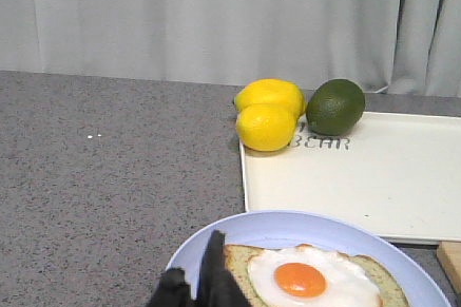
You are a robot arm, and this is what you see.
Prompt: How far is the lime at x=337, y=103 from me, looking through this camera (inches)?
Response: about 24.9 inches

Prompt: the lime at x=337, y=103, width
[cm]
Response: about 6.3 centimeters

